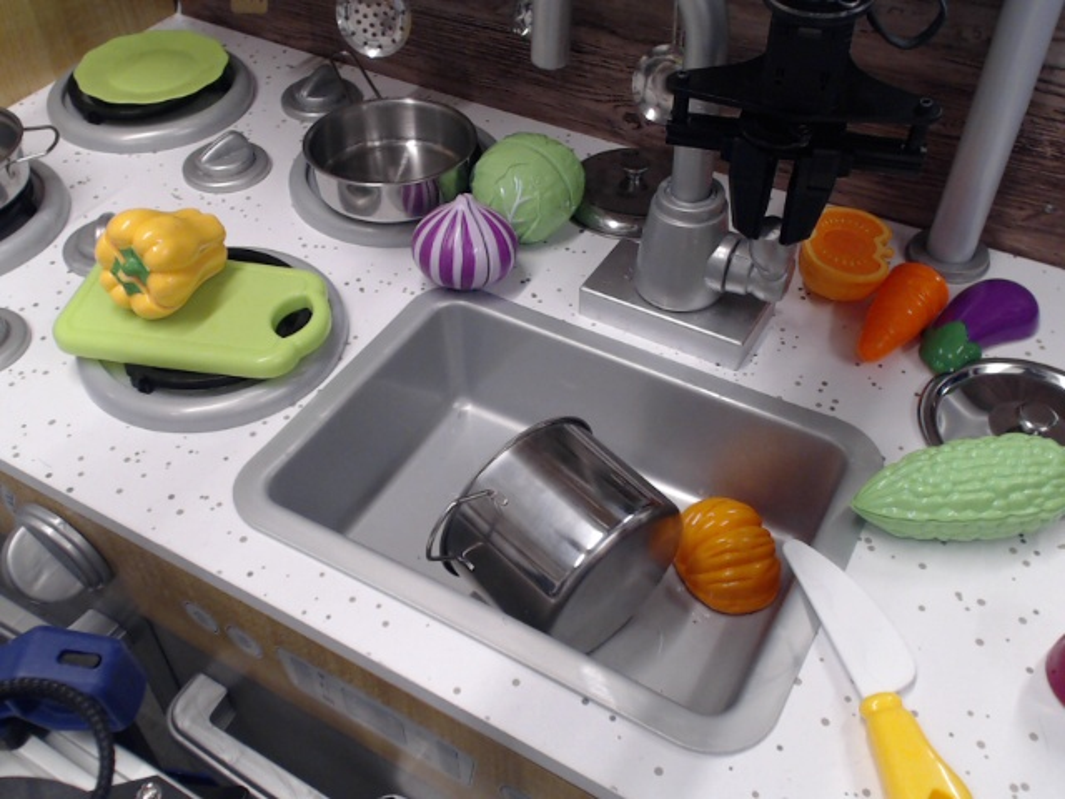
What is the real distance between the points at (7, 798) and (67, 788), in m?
0.01
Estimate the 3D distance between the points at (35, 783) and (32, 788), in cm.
0.1
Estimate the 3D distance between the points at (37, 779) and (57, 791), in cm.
0.7
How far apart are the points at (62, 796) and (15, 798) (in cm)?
1.2
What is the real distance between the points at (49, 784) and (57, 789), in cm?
0.3
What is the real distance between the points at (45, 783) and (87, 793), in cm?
1.2
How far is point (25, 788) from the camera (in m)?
0.26
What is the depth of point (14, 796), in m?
0.26
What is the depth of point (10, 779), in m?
0.26
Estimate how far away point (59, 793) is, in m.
0.26
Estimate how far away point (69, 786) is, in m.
0.26
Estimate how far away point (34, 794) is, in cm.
25.6
